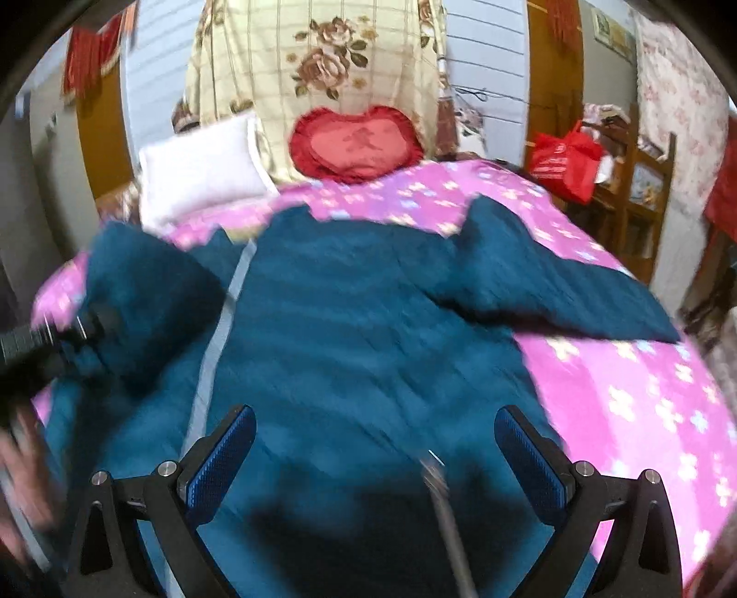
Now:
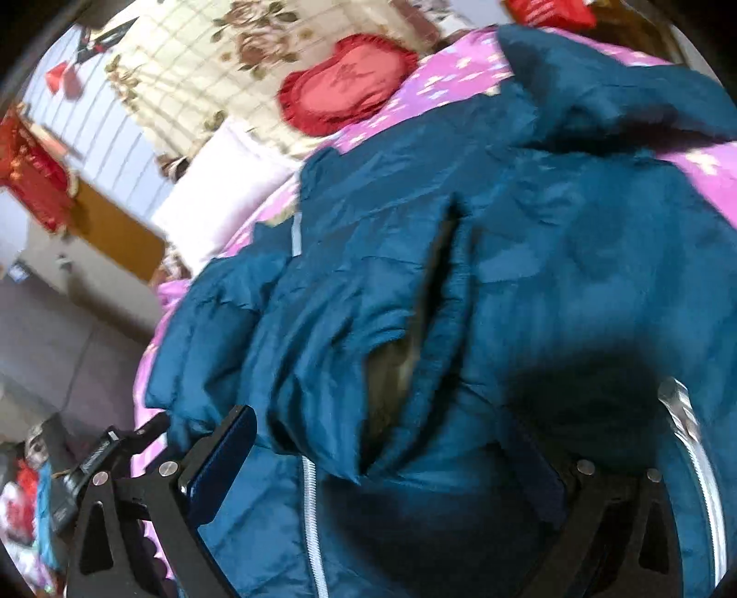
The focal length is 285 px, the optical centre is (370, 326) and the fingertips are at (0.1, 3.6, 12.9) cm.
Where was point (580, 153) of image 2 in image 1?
[455, 314]
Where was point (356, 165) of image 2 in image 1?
[315, 237]
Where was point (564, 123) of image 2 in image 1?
[454, 294]
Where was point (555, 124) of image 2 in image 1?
[448, 290]
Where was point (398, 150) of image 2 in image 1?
[348, 245]
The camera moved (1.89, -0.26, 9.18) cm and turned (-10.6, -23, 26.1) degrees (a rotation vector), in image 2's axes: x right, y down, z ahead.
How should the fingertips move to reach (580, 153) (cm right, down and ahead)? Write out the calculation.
Same point in image 1: (455, 314)
Lens distortion: too large to triangulate
Depth by eye ≈ 12.1 cm
Right of the camera ≈ 13.6 cm
Down from the camera ≈ -11.3 cm
From the fingertips = (right, down, depth) - fingertips = (13.6, -11.3, 12.1) - (0.1, 3.6, 12.9) = (13.5, -14.9, -0.8) cm
Would the fingertips close on that exact spot? no
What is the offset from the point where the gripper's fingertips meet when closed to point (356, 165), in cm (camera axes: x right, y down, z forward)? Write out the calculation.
Same point in image 1: (315, 237)
Lens distortion: too large to triangulate
Depth by eye ≈ 28.3 cm
Right of the camera ≈ -1.7 cm
Down from the camera ≈ -18.2 cm
From the fingertips = (right, down, depth) - fingertips = (-1.7, -18.2, 28.3) - (0.1, 3.6, 12.9) = (-1.8, -21.8, 15.4) cm
Would the fingertips close on that exact spot? no
